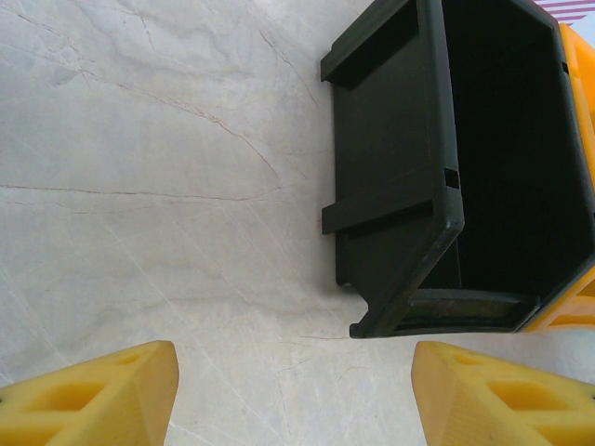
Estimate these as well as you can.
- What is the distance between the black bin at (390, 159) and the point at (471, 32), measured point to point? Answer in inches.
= 4.4
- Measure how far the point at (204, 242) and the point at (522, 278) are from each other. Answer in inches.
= 6.9
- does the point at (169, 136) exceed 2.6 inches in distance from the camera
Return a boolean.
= True
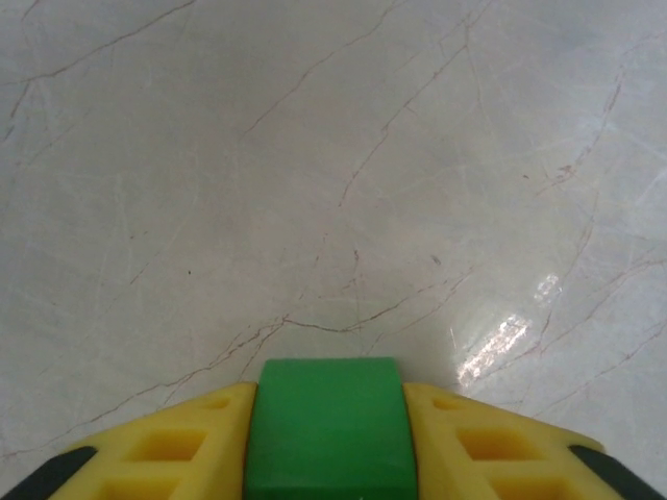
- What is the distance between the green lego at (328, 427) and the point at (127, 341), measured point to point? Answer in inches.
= 2.2
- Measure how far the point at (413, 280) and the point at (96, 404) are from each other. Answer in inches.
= 3.3
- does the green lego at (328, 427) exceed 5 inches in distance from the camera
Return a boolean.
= False
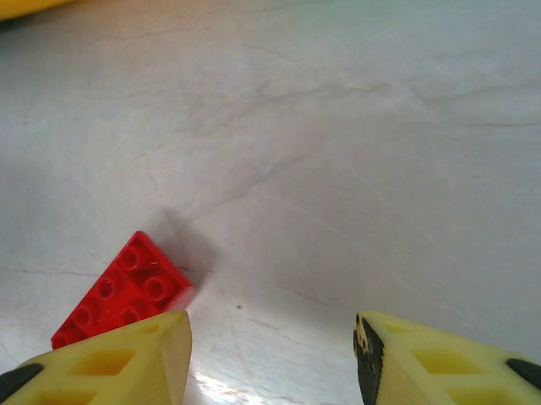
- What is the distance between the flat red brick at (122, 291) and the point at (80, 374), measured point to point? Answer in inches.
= 2.7
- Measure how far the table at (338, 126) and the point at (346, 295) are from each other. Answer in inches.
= 2.6
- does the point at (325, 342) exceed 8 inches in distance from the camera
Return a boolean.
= False
